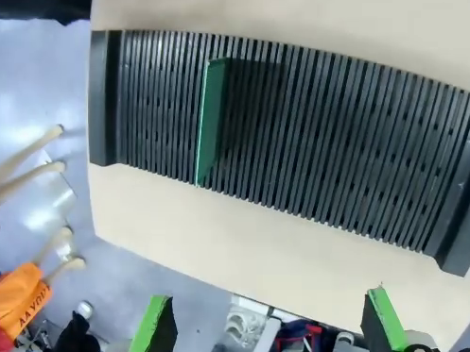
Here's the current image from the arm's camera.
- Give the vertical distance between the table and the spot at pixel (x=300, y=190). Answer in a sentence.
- It's 0.8 inches up.
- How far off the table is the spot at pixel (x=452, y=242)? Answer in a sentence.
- Its height is 1.5 inches.
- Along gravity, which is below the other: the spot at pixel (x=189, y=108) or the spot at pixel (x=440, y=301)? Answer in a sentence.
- It's the spot at pixel (x=440, y=301).
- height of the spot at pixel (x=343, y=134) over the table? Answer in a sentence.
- It's 0.8 inches up.
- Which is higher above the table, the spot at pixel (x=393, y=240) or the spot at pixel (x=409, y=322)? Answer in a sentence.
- The spot at pixel (x=393, y=240) is higher.
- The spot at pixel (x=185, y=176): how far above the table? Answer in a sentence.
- It's 0.7 inches up.
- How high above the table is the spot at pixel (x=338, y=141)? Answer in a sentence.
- It's 0.8 inches up.
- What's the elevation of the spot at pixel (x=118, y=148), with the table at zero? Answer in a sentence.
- Its height is 0.9 inches.
